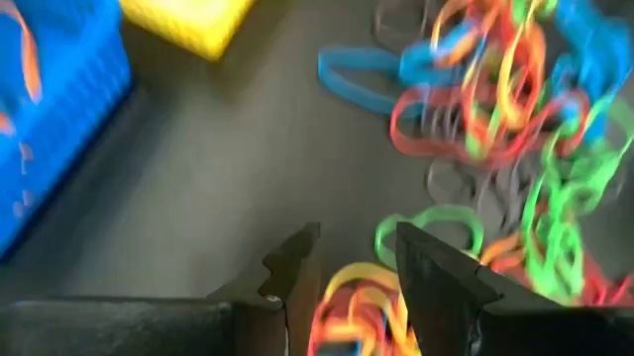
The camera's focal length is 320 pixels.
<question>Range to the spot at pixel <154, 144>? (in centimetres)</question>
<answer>Roughly 18.3 centimetres</answer>
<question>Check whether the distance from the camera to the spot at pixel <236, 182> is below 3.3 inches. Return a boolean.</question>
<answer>False</answer>
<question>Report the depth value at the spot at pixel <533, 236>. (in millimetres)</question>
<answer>Roughly 218 millimetres</answer>
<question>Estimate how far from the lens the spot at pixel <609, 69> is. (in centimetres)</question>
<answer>Roughly 25.6 centimetres</answer>
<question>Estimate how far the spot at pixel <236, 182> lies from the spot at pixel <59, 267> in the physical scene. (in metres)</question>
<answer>Roughly 0.099 metres</answer>
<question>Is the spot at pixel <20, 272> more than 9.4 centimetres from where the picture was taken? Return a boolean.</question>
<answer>True</answer>
